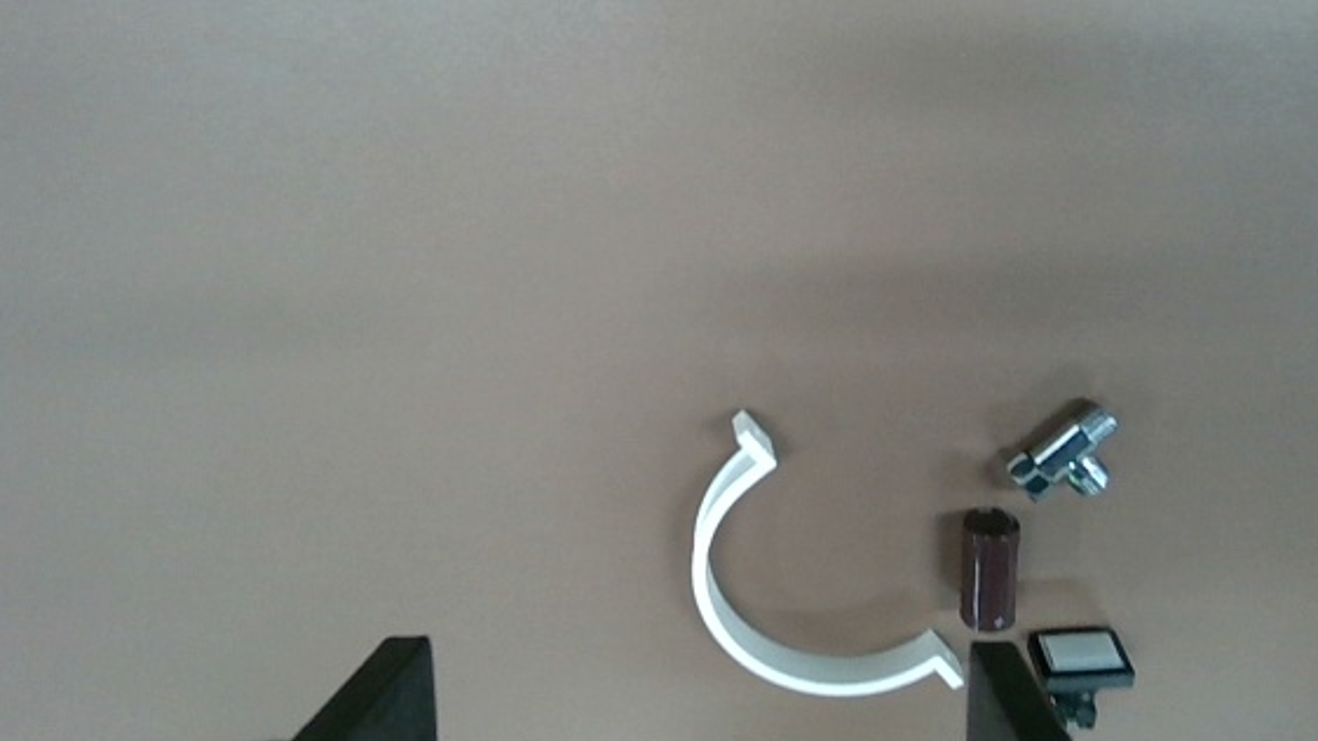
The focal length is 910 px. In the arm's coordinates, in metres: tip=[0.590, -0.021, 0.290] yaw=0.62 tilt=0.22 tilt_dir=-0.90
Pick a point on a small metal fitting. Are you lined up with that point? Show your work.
Small metal fitting: at (1061, 453)
Going straight down, the gripper lands at: (727, 289)
Gap right in the image ~ 0.167 m
Gap up in the image ~ -0.087 m
Image right, in the arm's axes = (cos(yaw), sin(yaw)) = (cos(0.62), sin(0.62)) = (0.814, 0.581)
Image up, in the arm's axes = (-sin(yaw), cos(yaw)) = (-0.581, 0.814)
Move = gap right * image right + gap up * image up = 0.167 * (0.814, 0.581) + (-0.087) * (-0.581, 0.814) = (0.186, 0.026) m
New position = tip + move = (0.590, -0.021) + (0.186, 0.026) = (0.776, 0.005) m
Distance to move = sqrt(0.186**2 + 0.026**2) = 0.188 m
Lined up (within 0.02 m)? 0.188 >= 0.02, so no
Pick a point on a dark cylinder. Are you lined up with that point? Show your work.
Dark cylinder: at (993, 535)
Going straight down, the gripper lands at: (727, 289)
Gap right in the image ~ 0.133 m
Gap up in the image ~ -0.130 m
Image right, in the arm's axes = (cos(yaw), sin(yaw)) = (cos(0.62), sin(0.62)) = (0.814, 0.581)
Image up, in the arm's axes = (-sin(yaw), cos(yaw)) = (-0.581, 0.814)
Move = gap right * image right + gap up * image up = 0.133 * (0.814, 0.581) + (-0.130) * (-0.581, 0.814) = (0.184, -0.029) m
New position = tip + move = (0.590, -0.021) + (0.184, -0.029) = (0.774, -0.050) m
Distance to move = sqrt(0.184**2 + (-0.029)**2) = 0.186 m
Lined up (within 0.02 m)? 0.186 >= 0.02, so no
